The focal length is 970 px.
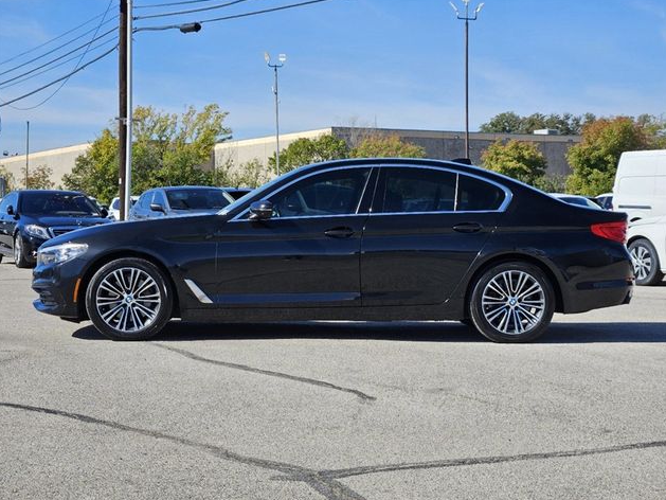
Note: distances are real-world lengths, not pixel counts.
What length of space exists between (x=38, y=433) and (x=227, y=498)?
1579 millimetres

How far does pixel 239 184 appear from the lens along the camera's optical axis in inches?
2201

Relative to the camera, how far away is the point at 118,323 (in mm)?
8578

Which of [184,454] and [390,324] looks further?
[390,324]

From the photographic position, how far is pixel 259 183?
202ft

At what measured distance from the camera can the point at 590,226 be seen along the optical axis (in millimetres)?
8704

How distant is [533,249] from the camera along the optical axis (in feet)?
28.1

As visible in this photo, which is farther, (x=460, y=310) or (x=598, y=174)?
(x=598, y=174)

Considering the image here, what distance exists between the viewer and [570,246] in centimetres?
862

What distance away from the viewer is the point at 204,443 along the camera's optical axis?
16.7 feet

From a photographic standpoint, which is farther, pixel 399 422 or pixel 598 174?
pixel 598 174

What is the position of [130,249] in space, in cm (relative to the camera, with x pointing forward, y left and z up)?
(855, 177, 0)

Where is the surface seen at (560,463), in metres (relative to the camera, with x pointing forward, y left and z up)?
(4.76, -1.11, -1.04)

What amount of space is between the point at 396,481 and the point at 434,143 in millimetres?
71551

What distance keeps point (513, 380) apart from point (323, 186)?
275cm

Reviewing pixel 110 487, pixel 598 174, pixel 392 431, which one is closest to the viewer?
pixel 110 487

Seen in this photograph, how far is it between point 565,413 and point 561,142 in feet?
252

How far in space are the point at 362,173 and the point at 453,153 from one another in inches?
2698

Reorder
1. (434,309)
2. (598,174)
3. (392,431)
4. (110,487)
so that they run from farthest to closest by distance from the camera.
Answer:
(598,174), (434,309), (392,431), (110,487)

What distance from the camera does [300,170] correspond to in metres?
8.83

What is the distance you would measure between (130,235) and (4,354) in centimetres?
149

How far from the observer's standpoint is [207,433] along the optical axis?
529 centimetres

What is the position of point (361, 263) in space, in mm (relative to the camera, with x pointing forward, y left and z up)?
(8500, -249, -115)
